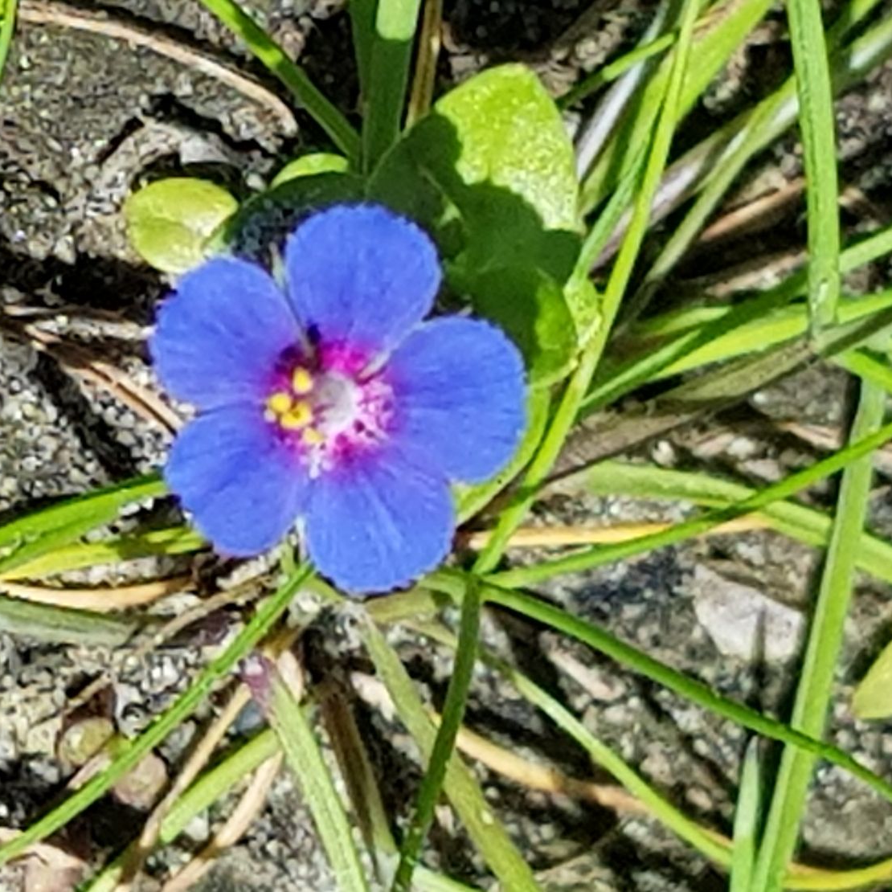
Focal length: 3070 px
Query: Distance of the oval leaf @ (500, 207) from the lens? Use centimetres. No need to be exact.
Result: 11
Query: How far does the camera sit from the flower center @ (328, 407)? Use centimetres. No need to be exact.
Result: 10
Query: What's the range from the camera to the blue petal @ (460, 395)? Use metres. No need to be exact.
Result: 0.10
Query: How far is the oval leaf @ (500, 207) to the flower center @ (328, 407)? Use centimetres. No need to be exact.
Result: 1
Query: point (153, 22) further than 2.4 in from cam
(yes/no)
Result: yes
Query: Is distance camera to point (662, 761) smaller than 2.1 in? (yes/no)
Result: no
